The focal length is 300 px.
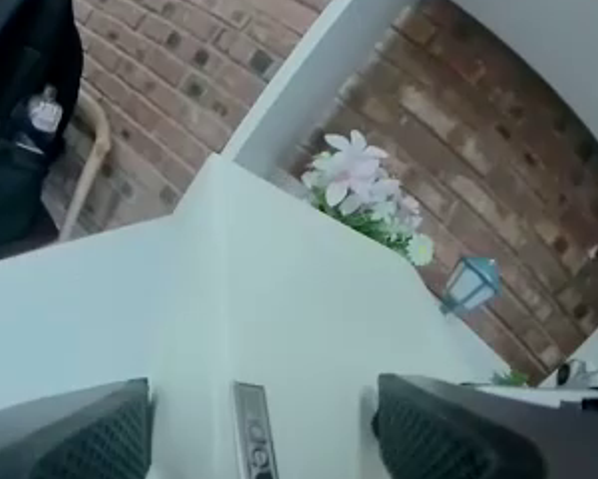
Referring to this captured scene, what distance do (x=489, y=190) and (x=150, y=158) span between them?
741 millimetres

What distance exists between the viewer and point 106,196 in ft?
2.260

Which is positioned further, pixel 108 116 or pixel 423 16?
pixel 108 116

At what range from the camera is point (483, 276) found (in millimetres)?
395

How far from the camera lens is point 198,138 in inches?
24.26

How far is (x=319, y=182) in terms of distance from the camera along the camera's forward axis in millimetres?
358

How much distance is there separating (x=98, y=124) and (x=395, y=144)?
0.650m

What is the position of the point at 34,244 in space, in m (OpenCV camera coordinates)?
(-0.595, 0.017, 0.539)

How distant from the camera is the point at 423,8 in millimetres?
482

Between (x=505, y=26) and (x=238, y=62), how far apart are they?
506mm

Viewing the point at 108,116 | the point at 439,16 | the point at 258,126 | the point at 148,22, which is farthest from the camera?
the point at 108,116

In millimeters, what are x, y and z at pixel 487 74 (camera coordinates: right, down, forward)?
(371, -313, 495)

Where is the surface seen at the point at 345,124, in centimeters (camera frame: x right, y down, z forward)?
(9.4, -22.4, 56.6)

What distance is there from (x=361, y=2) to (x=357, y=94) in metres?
0.290

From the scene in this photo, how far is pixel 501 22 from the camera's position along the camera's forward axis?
15.14 inches

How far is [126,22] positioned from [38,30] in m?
0.352

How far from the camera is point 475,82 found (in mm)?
503

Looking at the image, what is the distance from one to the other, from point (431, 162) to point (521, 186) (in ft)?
0.644

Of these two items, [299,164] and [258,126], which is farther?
[299,164]

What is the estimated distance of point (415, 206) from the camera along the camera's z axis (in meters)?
0.422

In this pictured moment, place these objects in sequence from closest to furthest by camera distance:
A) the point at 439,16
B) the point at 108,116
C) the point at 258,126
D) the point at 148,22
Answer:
the point at 258,126, the point at 439,16, the point at 148,22, the point at 108,116

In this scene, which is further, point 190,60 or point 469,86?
point 190,60

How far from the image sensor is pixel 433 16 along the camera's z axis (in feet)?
1.584
